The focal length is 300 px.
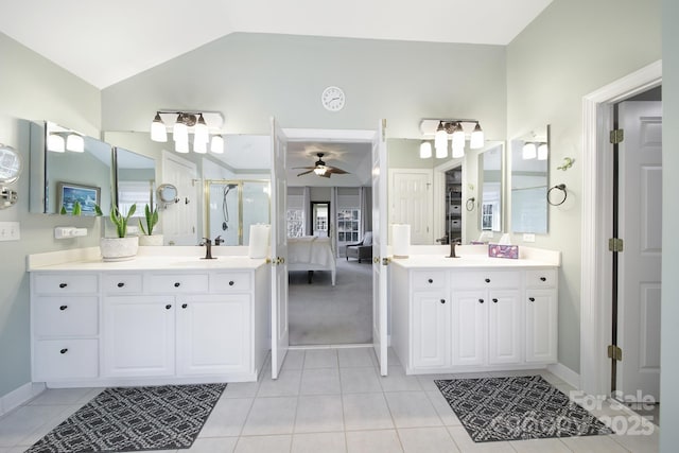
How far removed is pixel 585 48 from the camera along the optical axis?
2104mm

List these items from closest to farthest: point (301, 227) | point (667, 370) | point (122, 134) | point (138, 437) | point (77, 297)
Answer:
point (667, 370), point (138, 437), point (77, 297), point (122, 134), point (301, 227)

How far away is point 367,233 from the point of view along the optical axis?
9.25m

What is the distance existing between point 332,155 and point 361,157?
0.71 metres

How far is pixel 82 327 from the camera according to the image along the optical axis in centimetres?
212

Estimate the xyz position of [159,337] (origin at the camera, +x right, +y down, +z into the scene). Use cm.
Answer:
(-132, 82, 217)

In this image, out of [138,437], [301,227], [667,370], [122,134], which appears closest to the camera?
[667,370]

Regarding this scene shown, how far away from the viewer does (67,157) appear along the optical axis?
90.9 inches

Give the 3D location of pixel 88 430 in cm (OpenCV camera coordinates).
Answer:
(-148, 120, 175)

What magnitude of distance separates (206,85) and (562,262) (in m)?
3.42

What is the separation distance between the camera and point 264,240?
8.66ft

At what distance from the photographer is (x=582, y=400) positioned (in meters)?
2.03

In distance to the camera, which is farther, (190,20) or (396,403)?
(190,20)

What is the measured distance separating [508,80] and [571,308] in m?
2.19

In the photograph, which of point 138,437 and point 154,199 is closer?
point 138,437

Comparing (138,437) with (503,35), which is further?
(503,35)

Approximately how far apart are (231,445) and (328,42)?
3223mm

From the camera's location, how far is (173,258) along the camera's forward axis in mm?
2746

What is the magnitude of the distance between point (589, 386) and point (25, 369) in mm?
3923

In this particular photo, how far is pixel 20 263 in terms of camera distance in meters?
2.02

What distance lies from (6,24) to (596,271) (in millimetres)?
4187

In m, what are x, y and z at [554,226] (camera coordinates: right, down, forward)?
(1.74, 0.00, 2.39)

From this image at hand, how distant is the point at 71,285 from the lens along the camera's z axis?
6.91ft
